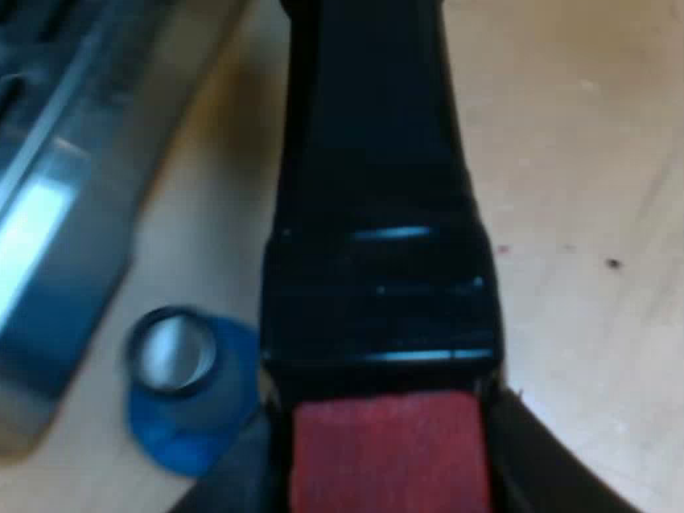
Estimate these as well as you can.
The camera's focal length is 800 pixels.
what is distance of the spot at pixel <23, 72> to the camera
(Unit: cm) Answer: 23.6 cm
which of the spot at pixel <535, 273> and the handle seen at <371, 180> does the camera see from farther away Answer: the spot at pixel <535, 273>
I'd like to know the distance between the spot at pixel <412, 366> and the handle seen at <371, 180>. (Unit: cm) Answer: 2.4 cm
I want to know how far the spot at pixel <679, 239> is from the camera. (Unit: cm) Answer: 27.8 cm
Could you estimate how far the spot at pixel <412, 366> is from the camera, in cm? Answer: 8.2 cm
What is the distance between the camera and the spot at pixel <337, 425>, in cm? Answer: 8.1 cm
